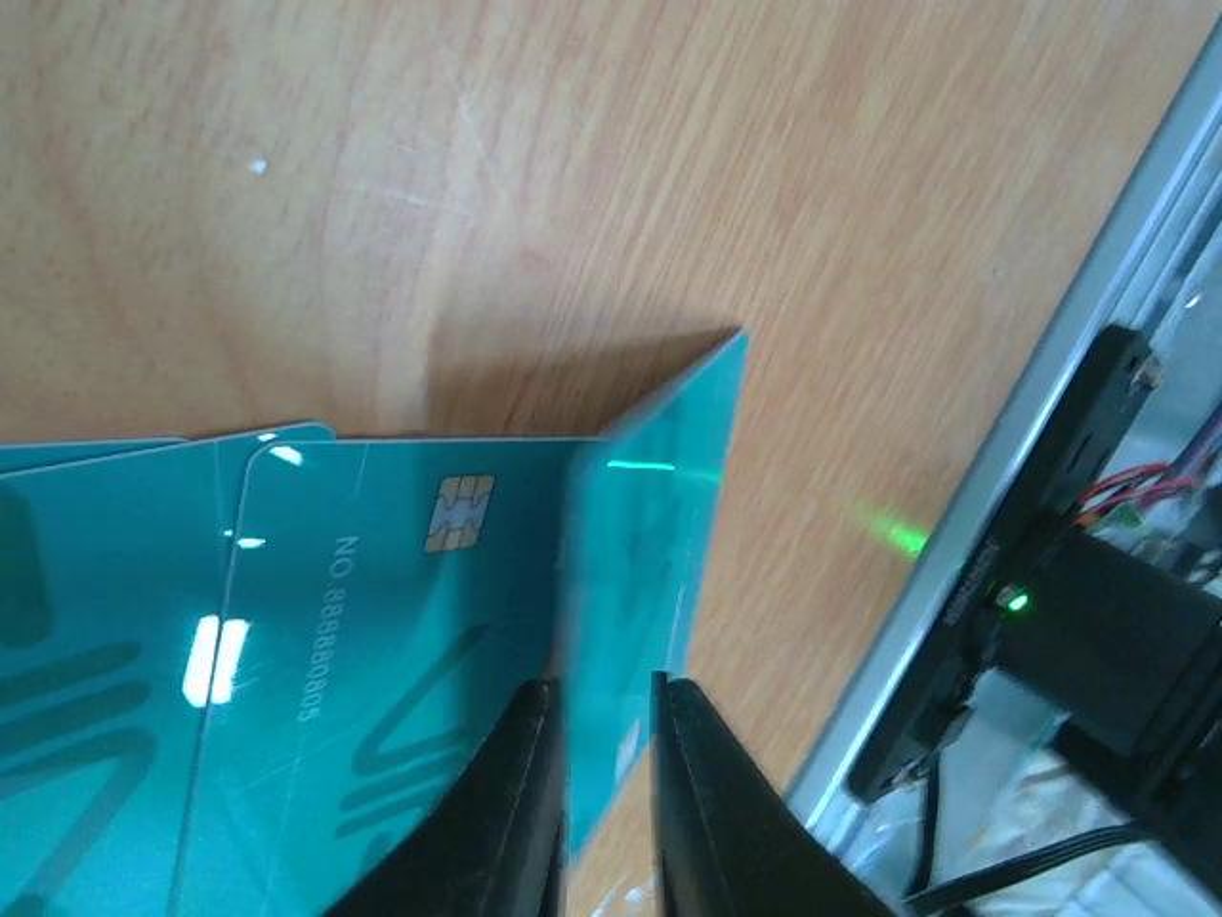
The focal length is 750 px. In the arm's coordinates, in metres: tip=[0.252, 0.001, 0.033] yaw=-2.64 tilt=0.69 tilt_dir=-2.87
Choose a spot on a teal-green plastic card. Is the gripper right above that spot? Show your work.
Teal-green plastic card: at (392, 602)
Going straight down, the gripper lands at: (504, 605)
Offset right in the picture ≈ -0.017 m
Offset up in the picture ≈ 0.011 m
Picture right, in the arm's axes = (cos(yaw), sin(yaw)) = (cos(-2.64), sin(-2.64)) = (-0.877, -0.481)
Picture up, in the arm's axes = (-sin(yaw), cos(yaw)) = (0.481, -0.877)
Move = offset right × picture right + offset up × picture up = -0.017 × (-0.877, -0.481) + 0.011 × (0.481, -0.877) = (0.020, -0.001) m
Target = tip + move = (0.252, 0.001) + (0.020, -0.001) = (0.272, 0.000) m
Length of the move = √(0.020² + (-0.001)²) = 0.02002 m
Lined up (within 0.02 m)? 0.02002 ≥ 0.02, so no
